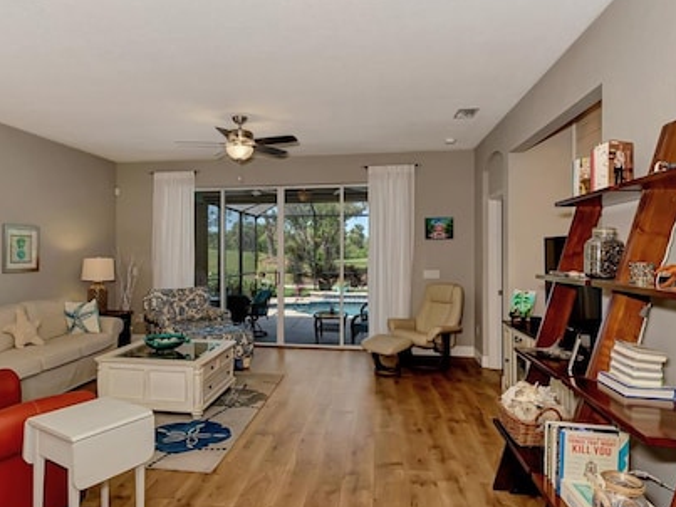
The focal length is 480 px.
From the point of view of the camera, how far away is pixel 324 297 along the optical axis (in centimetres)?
694

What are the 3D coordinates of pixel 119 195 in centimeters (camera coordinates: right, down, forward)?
(-337, -89, 705)

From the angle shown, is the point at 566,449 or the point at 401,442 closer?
the point at 566,449

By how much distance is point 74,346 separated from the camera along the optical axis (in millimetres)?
4453

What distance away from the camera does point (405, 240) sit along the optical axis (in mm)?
6519

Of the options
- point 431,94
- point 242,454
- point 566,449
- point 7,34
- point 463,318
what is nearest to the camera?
point 566,449

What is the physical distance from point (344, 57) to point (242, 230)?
417 centimetres

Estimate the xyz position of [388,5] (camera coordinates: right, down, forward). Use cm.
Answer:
(26, -135, 261)

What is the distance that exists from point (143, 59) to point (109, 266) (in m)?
3.58

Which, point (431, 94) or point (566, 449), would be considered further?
point (431, 94)

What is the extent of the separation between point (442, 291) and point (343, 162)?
222 centimetres

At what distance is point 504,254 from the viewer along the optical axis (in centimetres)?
527

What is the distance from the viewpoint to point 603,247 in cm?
223

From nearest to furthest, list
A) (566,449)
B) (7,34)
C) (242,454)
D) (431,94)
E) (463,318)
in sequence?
(566,449)
(7,34)
(242,454)
(431,94)
(463,318)

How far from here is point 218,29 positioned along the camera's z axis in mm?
2795

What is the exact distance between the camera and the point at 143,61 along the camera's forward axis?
10.6 feet

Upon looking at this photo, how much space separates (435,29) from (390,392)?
11.0 ft

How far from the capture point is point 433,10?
8.83 ft

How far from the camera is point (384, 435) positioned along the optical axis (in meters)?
3.78

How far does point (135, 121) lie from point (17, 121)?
1.25 meters

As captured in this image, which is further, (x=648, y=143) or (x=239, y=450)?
(x=239, y=450)

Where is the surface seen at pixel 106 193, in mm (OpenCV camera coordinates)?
(-3435, -881, 6755)

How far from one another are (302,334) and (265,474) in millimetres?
4011
